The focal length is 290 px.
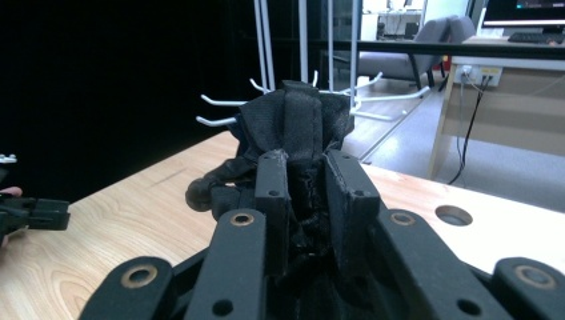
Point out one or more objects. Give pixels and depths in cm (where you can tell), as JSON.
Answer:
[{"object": "wooden table", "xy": [100, 227], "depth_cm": 44.5}, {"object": "black bow tie", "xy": [293, 123]}, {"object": "looped strap", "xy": [207, 191]}]

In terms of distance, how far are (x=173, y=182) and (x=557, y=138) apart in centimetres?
151.1

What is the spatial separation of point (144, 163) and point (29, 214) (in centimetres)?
100.8

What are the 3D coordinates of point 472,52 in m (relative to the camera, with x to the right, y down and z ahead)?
(0.648, -0.364, 0.977)

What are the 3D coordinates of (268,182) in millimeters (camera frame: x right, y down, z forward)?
(-4, 6, 82)

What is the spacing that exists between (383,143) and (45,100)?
1.951 m

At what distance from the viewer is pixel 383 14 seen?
4732mm

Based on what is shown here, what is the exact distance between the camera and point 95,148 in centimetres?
112.2

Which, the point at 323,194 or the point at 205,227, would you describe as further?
the point at 205,227

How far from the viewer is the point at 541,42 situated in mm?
1347

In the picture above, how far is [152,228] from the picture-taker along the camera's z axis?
17.15 inches

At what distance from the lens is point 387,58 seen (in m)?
3.090

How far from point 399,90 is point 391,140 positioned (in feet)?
4.812

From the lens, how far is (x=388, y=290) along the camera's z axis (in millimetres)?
66

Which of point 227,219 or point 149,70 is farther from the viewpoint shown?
point 149,70

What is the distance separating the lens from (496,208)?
435 mm

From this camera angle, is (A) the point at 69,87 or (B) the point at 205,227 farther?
(A) the point at 69,87

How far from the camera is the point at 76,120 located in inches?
41.25
